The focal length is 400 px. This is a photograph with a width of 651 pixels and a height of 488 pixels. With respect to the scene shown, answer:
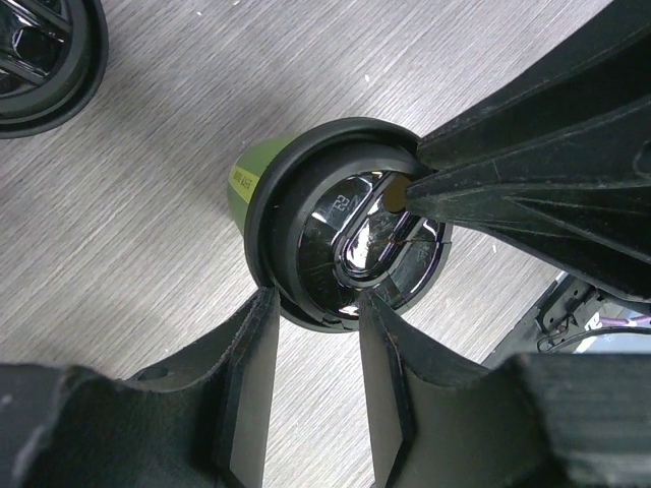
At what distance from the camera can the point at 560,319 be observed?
1.379 ft

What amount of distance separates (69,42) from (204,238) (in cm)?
12.3

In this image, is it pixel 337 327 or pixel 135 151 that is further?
pixel 135 151

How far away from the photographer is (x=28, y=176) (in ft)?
0.66

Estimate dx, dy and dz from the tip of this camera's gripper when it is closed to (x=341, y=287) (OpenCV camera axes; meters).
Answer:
(0.009, -0.003, 0.001)

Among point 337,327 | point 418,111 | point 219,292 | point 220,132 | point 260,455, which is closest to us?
point 260,455

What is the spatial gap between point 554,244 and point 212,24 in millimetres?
202

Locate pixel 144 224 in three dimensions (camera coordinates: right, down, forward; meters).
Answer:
(-0.105, -0.013, 0.230)

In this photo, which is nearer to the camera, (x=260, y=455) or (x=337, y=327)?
(x=260, y=455)

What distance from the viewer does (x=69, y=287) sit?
8.76 inches

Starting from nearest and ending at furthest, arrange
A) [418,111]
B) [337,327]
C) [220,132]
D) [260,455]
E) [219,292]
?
[260,455] → [337,327] → [220,132] → [219,292] → [418,111]

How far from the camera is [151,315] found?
246mm

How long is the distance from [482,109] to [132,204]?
18.9 cm

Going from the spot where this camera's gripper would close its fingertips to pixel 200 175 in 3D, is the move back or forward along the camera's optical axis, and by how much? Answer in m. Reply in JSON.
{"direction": "forward", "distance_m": 0.087}

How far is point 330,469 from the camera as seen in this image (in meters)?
0.35

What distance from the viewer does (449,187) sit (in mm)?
124

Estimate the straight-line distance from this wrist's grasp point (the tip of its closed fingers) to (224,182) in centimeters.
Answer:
12.4

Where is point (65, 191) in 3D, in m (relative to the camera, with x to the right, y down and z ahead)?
(-0.138, -0.029, 0.209)

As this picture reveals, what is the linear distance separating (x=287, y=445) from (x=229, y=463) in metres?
0.28

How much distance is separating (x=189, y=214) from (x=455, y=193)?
0.17 metres

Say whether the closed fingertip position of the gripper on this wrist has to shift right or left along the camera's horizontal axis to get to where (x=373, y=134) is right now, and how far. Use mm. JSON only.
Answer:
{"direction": "right", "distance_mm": 21}

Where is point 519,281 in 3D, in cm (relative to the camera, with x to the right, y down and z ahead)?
(18.8, 3.4, 38.7)

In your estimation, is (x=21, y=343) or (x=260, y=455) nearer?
(x=260, y=455)

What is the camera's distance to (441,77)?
0.942ft

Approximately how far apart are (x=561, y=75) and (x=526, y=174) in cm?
2.6

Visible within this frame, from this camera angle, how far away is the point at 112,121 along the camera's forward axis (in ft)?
0.69

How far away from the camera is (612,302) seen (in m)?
0.44
